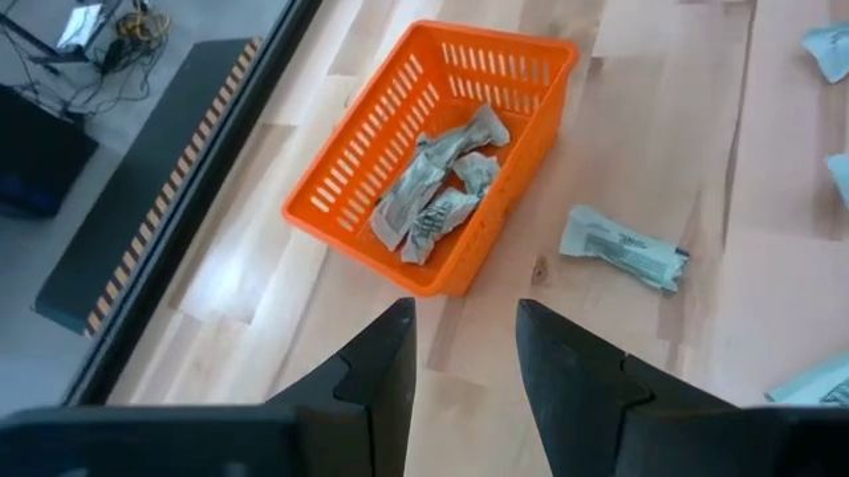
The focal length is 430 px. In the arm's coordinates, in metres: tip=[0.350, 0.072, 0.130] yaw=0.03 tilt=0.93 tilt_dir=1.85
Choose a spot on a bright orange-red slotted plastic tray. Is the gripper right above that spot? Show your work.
Bright orange-red slotted plastic tray: pixel (458, 66)
Spot straight below the gripper: (529, 403)
Error right in the picture: about -0.016 m
Error up in the picture: about 0.199 m
Picture right, in the arm's axes = (cos(yaw), sin(yaw)) = (cos(0.03), sin(0.03)) = (1.000, 0.030)
Picture up, in the arm's axes = (-sin(yaw), cos(yaw)) = (-0.030, 1.000)
Move = error right * picture right + error up * picture up = -0.016 * (1.000, 0.030) + 0.199 * (-0.030, 1.000) = (-0.022, 0.199) m
New position = tip + move = (0.350, 0.072) + (-0.022, 0.199) = (0.328, 0.271) m
Distance to move = sqrt((-0.022)^2 + 0.199^2) = 0.200 m
Lined up (within 0.02 m)? 0.200 >= 0.02, so no
